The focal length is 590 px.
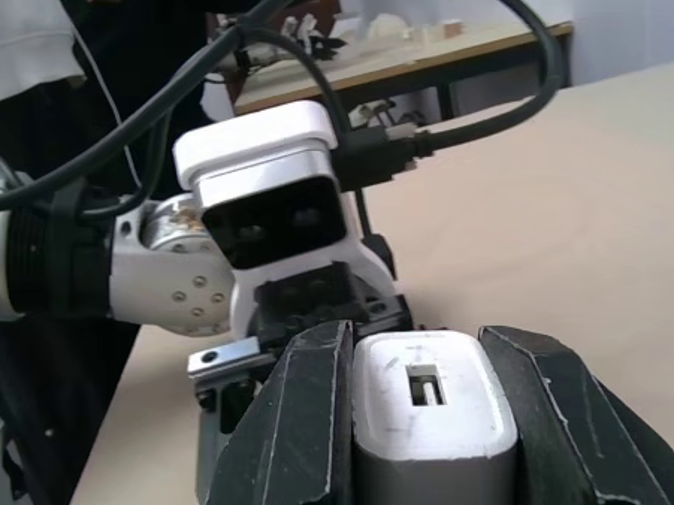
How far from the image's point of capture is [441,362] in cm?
8.8

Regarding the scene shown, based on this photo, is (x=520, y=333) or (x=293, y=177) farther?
(x=293, y=177)

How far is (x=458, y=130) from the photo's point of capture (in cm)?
22.8

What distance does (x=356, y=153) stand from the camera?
213 mm

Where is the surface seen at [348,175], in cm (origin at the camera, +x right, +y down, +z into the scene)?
(0.5, -2.7, 21.4)

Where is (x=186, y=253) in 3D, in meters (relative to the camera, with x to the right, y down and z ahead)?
(-0.069, 0.001, 0.276)

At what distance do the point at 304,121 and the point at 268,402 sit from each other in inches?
4.90

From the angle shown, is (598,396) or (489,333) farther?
(489,333)

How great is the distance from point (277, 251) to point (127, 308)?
0.12 m

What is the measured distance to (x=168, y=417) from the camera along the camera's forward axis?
28.9 centimetres

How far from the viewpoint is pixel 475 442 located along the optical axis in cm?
7.2

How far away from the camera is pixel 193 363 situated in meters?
0.20

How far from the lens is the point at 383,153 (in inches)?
8.45

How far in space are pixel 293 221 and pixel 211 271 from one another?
0.10 meters

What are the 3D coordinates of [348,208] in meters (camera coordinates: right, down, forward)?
(0.004, -0.015, 0.204)

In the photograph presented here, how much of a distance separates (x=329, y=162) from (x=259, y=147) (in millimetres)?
22

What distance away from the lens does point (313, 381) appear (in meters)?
0.07

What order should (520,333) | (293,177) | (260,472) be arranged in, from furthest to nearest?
(293,177)
(520,333)
(260,472)

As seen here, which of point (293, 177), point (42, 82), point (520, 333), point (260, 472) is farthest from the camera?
point (42, 82)

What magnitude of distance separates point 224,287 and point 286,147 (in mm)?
119

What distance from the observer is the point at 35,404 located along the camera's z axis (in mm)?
775

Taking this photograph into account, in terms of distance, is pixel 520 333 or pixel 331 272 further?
pixel 331 272
